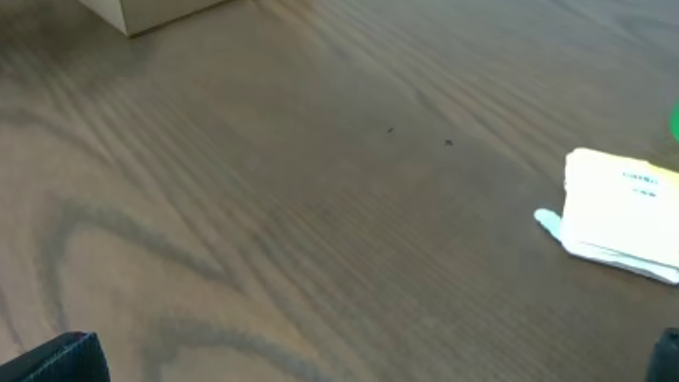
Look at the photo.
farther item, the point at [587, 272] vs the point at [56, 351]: The point at [587, 272]
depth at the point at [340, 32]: 450 millimetres
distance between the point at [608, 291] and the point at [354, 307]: 130 millimetres
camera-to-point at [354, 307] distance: 273 millimetres
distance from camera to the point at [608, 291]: 284 millimetres
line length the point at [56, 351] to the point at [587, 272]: 268 millimetres
